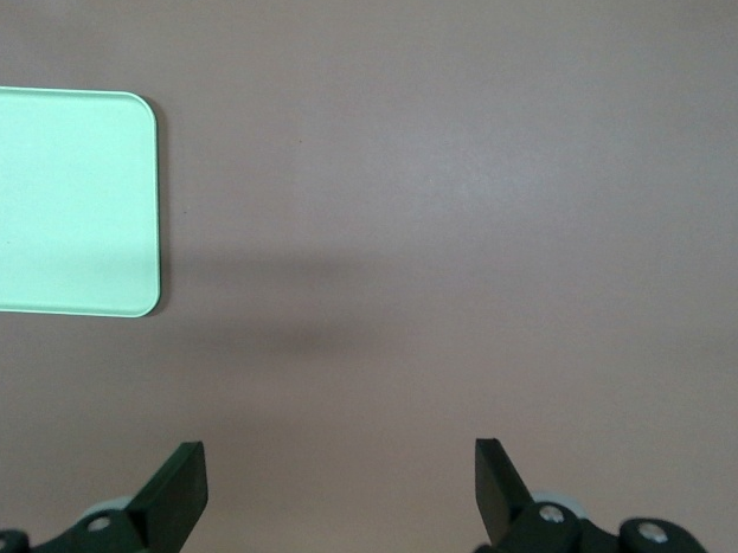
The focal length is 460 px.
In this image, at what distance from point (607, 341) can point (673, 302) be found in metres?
0.09

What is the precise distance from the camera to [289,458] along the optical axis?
1.942 feet

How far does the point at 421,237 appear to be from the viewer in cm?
54.6

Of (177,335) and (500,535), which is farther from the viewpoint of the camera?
(177,335)

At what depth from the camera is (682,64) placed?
0.51 meters

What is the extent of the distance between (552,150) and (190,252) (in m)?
0.45

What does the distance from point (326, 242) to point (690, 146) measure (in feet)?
1.42

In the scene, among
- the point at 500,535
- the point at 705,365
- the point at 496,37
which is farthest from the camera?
the point at 705,365

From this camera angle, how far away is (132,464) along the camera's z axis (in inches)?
23.66

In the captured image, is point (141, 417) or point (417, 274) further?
point (141, 417)

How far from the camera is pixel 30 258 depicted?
0.56 meters

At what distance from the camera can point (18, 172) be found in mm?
547

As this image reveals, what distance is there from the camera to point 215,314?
1.864ft

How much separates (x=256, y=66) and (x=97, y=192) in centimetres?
24.2

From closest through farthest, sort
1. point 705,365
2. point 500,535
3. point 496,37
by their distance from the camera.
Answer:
point 500,535 → point 496,37 → point 705,365

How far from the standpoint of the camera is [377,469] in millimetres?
590

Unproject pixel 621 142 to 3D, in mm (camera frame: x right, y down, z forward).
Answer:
(290, -154, 522)

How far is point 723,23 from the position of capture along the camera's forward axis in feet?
1.64

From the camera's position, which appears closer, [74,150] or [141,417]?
[74,150]

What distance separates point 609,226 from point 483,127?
0.620 feet

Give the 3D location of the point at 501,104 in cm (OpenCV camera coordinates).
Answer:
(15.1, -19.6, 52.1)

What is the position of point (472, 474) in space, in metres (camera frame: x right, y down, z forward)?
(0.133, 0.255, 0.586)

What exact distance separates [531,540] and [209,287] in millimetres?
525
